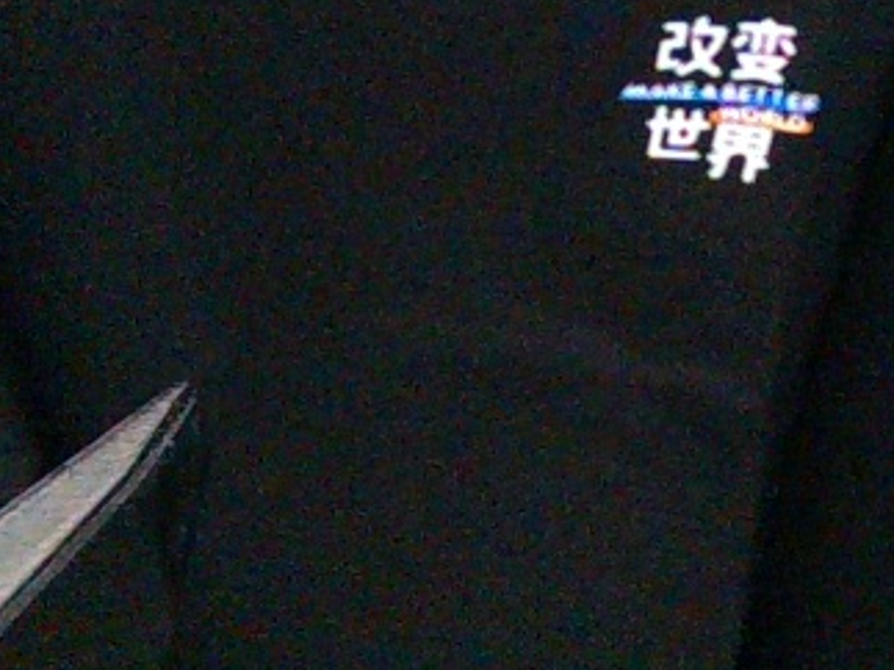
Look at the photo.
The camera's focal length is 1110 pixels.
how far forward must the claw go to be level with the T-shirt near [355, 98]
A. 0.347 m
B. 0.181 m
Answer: B. 0.181 m
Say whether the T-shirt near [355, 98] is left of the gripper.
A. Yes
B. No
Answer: A. Yes
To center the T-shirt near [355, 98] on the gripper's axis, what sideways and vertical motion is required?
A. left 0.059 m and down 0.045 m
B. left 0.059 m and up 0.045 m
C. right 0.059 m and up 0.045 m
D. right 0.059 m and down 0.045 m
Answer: A. left 0.059 m and down 0.045 m
